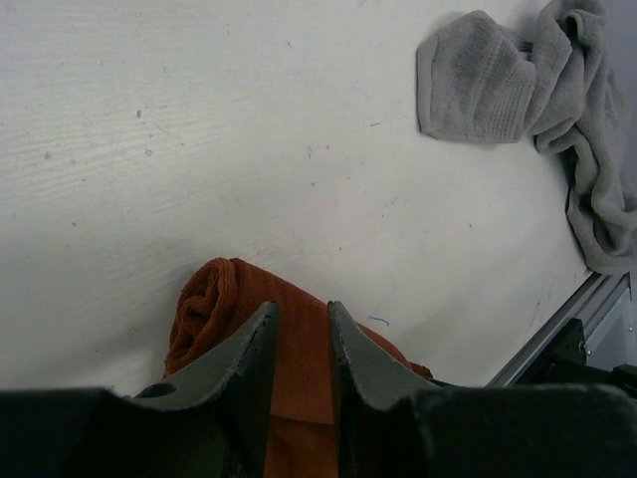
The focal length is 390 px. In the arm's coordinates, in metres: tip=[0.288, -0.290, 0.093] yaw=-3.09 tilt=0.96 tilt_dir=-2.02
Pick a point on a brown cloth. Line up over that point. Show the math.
Brown cloth: pixel (224, 293)
Spot straight below the gripper: (253, 290)
Error right in the image ≈ -0.014 m
Error up in the image ≈ 0.000 m
Image right, in the arm's axes = (cos(yaw), sin(yaw)) = (cos(-3.09), sin(-3.09)) = (-0.999, -0.052)
Image up, in the arm's axes = (-sin(yaw), cos(yaw)) = (0.052, -0.999)
Move = error right * image right + error up * image up = -0.014 * (-0.999, -0.052) + 0.000 * (0.052, -0.999) = (0.014, 0.001) m
New position = tip + move = (0.288, -0.290) + (0.014, 0.001) = (0.302, -0.289) m
Length of the move = sqrt(0.014^2 + 0.001^2) = 0.014 m
Already lined up (within 0.02 m)? 0.014 < 0.02, so yes
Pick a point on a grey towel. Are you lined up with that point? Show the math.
Grey towel: pixel (485, 92)
Spot straight below the gripper: (253, 290)
Error right in the image ≈ 0.225 m
Error up in the image ≈ 0.147 m
Image right, in the arm's axes = (cos(yaw), sin(yaw)) = (cos(-3.09), sin(-3.09)) = (-0.999, -0.052)
Image up, in the arm's axes = (-sin(yaw), cos(yaw)) = (0.052, -0.999)
Move = error right * image right + error up * image up = 0.225 * (-0.999, -0.052) + 0.147 * (0.052, -0.999) = (-0.217, -0.159) m
New position = tip + move = (0.288, -0.290) + (-0.217, -0.159) = (0.071, -0.449) m
Length of the move = sqrt((-0.217)^2 + (-0.159)^2) = 0.269 m
Lined up (within 0.02 m)? 0.269 >= 0.02, so no
